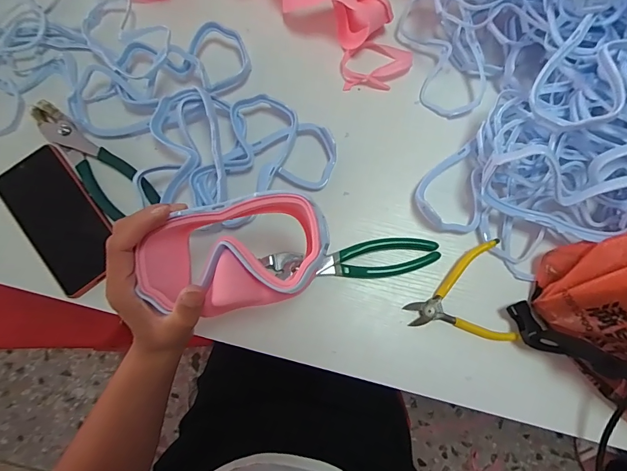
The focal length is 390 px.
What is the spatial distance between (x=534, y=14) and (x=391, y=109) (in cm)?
17.5

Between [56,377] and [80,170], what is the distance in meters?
1.031

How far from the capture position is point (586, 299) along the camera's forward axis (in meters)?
0.358

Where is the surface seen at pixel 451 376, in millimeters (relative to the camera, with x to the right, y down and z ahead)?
(142, 145, 396)

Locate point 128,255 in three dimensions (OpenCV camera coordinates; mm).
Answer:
(-137, 15, 290)

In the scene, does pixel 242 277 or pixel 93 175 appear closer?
pixel 242 277

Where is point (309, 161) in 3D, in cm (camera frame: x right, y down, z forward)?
(-0.4, -8.6, 45.0)

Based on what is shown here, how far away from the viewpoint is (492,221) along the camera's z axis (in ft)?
1.381

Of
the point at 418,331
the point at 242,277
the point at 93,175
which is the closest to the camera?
the point at 242,277

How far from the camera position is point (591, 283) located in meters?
0.353

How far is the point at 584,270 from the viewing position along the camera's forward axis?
0.361 metres

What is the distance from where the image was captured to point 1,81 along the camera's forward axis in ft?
1.529

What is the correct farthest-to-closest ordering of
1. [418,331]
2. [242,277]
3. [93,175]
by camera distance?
[93,175]
[418,331]
[242,277]

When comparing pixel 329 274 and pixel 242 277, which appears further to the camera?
pixel 329 274

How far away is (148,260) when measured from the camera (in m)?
0.304

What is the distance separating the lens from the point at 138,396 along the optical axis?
0.360m

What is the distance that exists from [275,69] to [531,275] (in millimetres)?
373

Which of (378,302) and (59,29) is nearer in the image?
(378,302)

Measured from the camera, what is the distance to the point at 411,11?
0.463m

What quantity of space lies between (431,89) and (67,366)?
1275mm

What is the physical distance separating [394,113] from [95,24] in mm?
377

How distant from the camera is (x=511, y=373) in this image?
1.281 ft

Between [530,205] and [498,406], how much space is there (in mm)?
212
